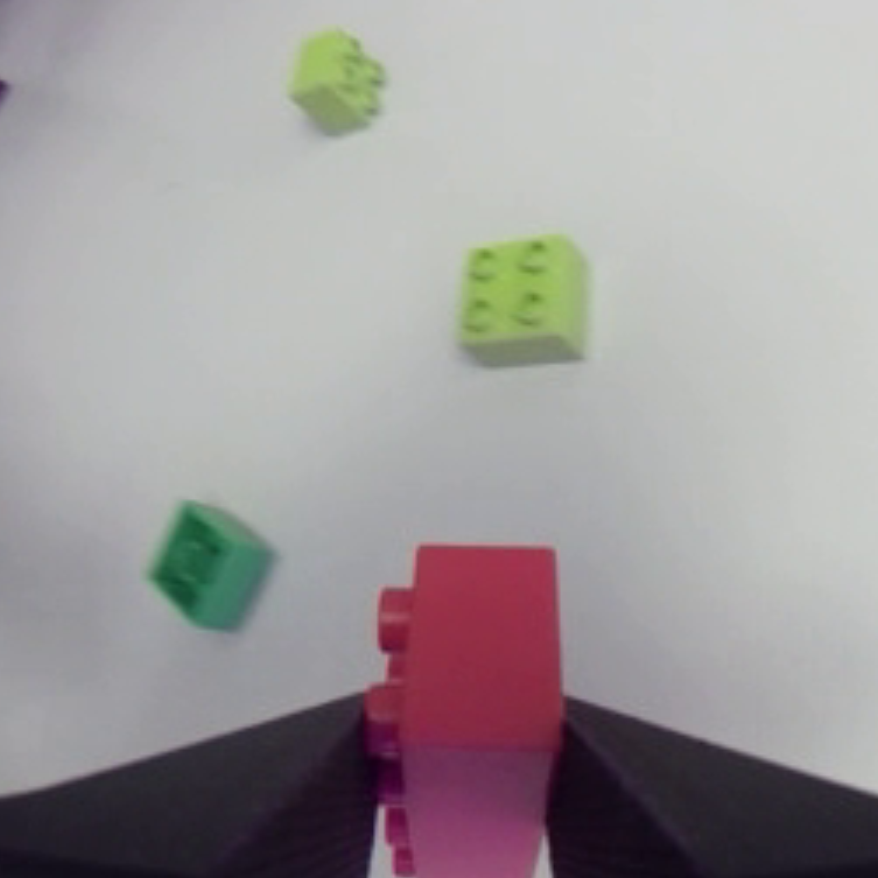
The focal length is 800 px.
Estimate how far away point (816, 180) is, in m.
0.20
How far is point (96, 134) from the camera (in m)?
0.41
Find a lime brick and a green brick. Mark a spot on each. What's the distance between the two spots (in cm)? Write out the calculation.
Lime brick: at (337, 75), depth ≈ 26.4 cm
Green brick: at (522, 316), depth ≈ 20.7 cm
Gap across the image ≈ 12.7 cm
Depth gap = 26.4 − 20.7 = 5.7 cm
Straight-line distance = √(gap across the image² + depth gap²) = √(12.7² + 5.7²) = 13.9 cm
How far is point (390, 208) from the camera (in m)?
0.27
